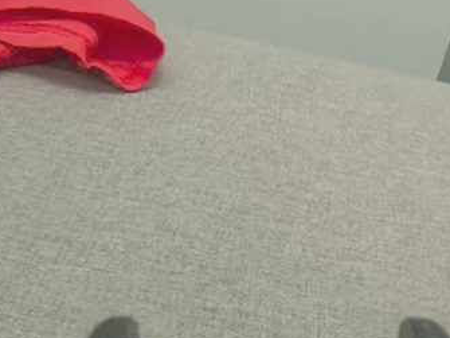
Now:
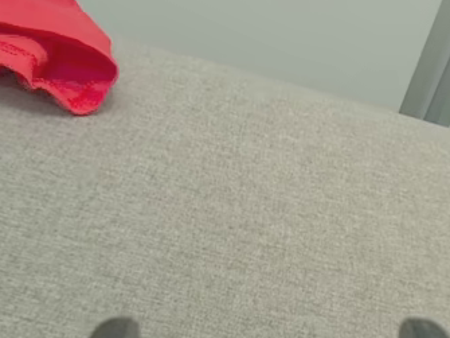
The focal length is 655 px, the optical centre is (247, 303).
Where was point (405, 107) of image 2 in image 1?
[444, 68]
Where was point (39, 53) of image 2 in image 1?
[91, 34]
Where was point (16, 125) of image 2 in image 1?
[73, 103]
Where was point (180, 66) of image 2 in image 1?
[221, 44]
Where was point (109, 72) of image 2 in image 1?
[156, 50]
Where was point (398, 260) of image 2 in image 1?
[439, 210]
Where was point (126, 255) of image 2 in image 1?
[183, 212]
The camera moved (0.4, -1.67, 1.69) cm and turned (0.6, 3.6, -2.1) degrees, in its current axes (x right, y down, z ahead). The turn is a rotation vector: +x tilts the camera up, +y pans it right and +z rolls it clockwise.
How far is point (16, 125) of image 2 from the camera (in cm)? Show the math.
Match in image 1: (73, 103)
Lens distortion: small
Corrected for the turn = (73, 103) rotated by (-0.6, -3.6, 2.1) degrees = (36, 100)
Disparity in y = 100 - 125 = -25 px
Pixels from centre = 100 - 303 = -203 px
Depth = (focal length * move down - pixels from centre * move ahead) / disparity = (655 * (-1.67) - (-203) * 1.69) / (-25) = (-1093.85 - (-343.07)) / (-25) = -750.78 / (-25) = 30.0 cm
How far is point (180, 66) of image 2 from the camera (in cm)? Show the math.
Match in image 1: (221, 44)
Lens distortion: small
Corrected for the turn = (221, 44) rotated by (-0.6, -3.6, 2.1) degrees = (189, 49)
Disparity in y = 49 - 66 = -17 px
Pixels from centre = 49 - 303 = -254 px
Depth = (focal length * move down - pixels from centre * move ahead) / disparity = (655 * (-1.67) - (-254) * 1.69) / (-17) = (-1093.85 - (-429.26)) / (-17) = -664.59 / (-17) = 39.1 cm
